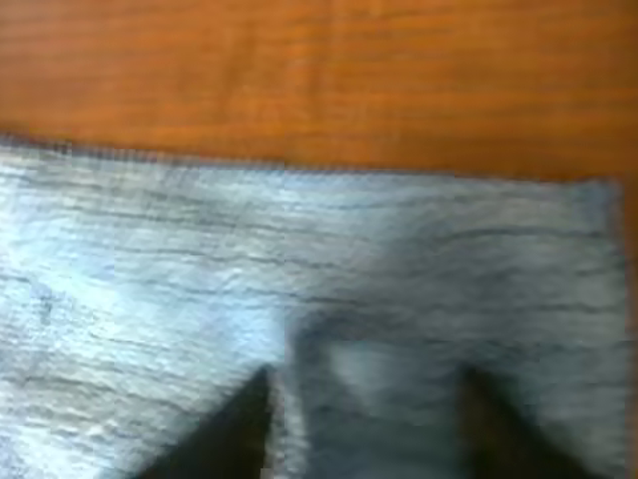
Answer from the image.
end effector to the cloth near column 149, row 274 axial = 28 millimetres
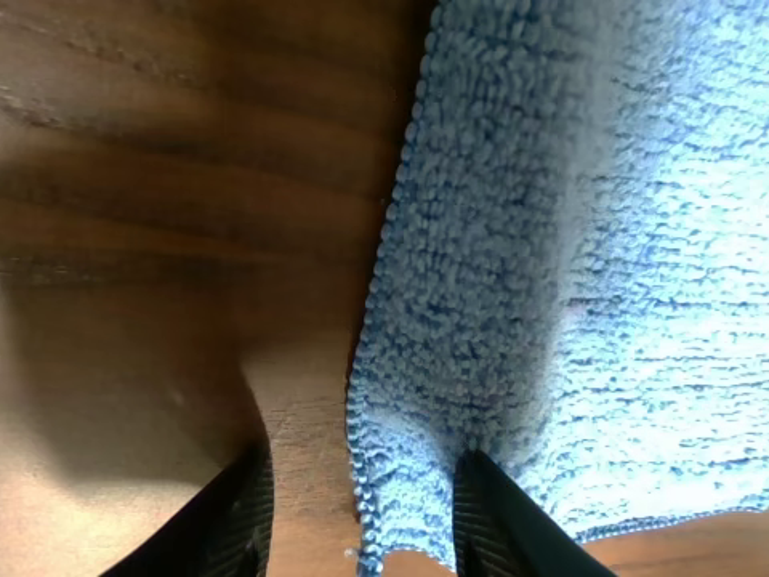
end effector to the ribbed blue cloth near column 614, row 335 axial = 19 millimetres
